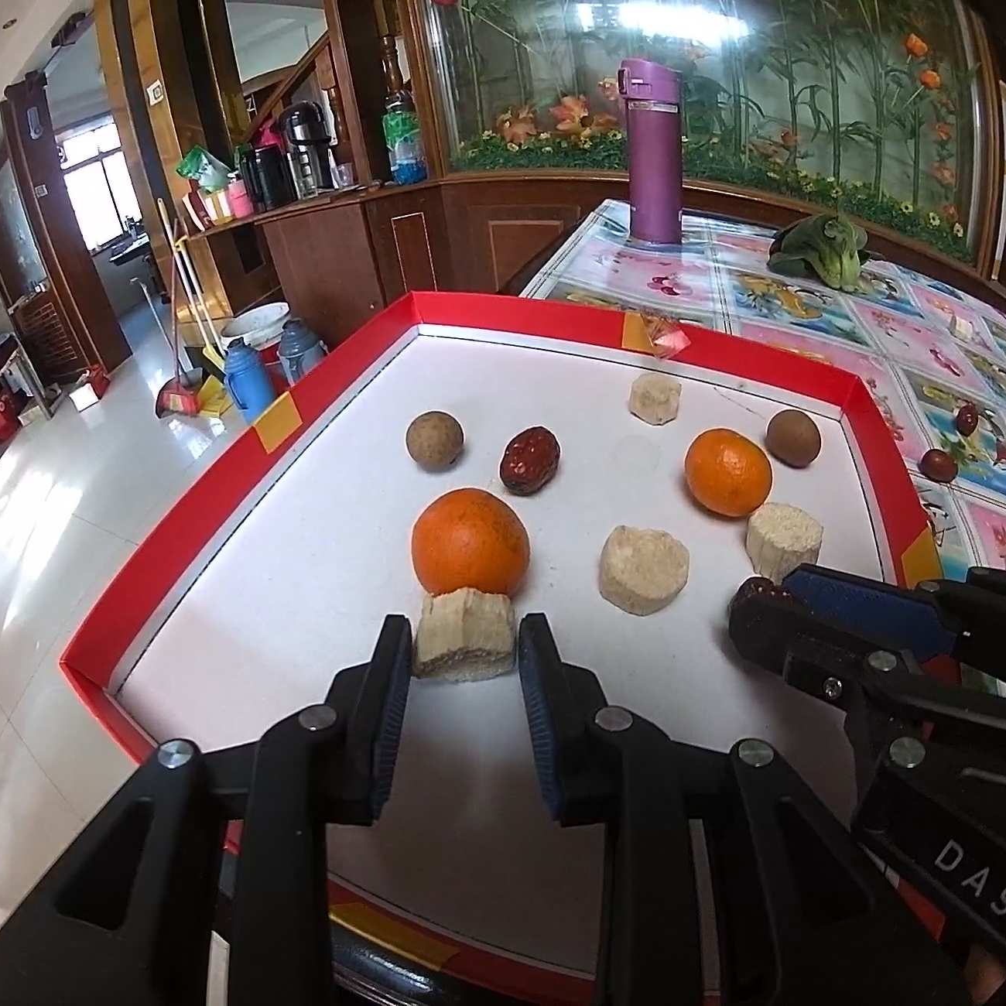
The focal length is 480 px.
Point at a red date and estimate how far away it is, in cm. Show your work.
Position in the image: (533, 456)
Opposite edges: (510, 441), (549, 480)
Size in the image = sqrt((549 - 510)**2 + (480 - 441)**2) = 55 px
True size ~ 2.0 cm
Distance = focal length * true size / size in the image = 480 * 2.0 / 55 = 17.5 cm
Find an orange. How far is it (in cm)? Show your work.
Position in the image: (468, 539)
Opposite edges: (411, 541), (528, 541)
Size in the image = 528 - 411 = 117 px
True size ~ 3.2 cm
Distance = focal length * true size / size in the image = 480 * 3.2 / 117 = 13.1 cm
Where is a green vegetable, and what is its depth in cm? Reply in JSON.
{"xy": [821, 246], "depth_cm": 32.3}
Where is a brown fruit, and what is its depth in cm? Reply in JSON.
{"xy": [795, 442], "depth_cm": 16.3}
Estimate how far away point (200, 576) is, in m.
0.166
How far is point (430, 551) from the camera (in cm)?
12.4
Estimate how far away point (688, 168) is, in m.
0.962
